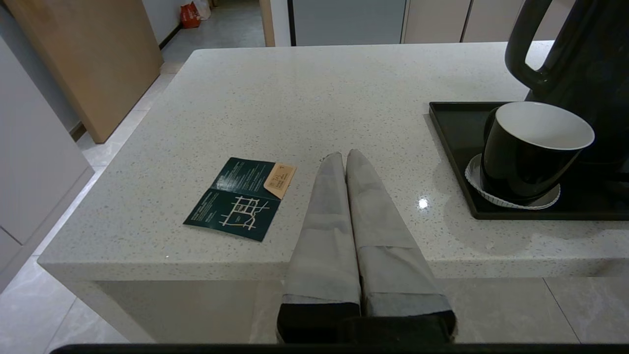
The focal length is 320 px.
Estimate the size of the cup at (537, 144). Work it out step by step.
True span ≈ 11.0 cm
Endpoints: (532, 200), (542, 103)
Span in the image = √((542 − 532)² + (200 − 103)²) = 98 px
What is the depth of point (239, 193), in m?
0.396
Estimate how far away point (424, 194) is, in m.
0.398
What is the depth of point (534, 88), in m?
0.402
